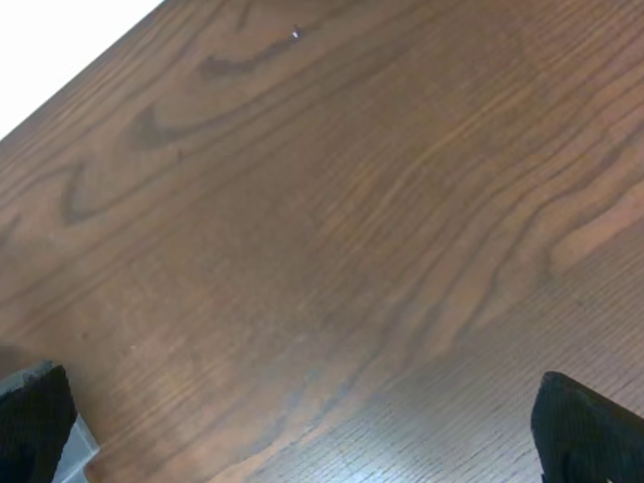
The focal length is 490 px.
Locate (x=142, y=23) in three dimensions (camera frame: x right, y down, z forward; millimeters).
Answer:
(-150, -183, 391)

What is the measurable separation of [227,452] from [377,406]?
0.402 ft

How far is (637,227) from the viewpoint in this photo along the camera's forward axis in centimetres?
33.7

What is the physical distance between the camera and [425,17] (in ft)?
1.176

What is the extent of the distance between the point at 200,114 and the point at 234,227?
0.096m

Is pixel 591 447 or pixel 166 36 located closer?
pixel 591 447

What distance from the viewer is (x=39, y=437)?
0.278ft

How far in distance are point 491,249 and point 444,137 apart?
0.087 metres

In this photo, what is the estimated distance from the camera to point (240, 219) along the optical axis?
0.375 meters

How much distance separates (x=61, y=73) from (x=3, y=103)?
5.7 centimetres

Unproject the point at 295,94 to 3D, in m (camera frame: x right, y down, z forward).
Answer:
(-0.021, -0.114, 0.371)

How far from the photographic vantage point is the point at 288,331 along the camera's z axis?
0.368m

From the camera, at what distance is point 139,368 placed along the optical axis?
1.261 feet

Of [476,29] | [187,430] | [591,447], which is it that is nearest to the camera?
[591,447]

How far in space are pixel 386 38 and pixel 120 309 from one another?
300mm

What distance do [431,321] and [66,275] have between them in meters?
0.298

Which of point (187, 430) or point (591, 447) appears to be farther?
point (187, 430)

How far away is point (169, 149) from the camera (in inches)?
15.14

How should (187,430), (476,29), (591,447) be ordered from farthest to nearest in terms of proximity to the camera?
(187,430) → (476,29) → (591,447)

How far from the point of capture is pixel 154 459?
38.1cm

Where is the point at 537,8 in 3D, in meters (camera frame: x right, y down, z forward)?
(0.153, -0.167, 0.348)

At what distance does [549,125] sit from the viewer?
0.345 meters
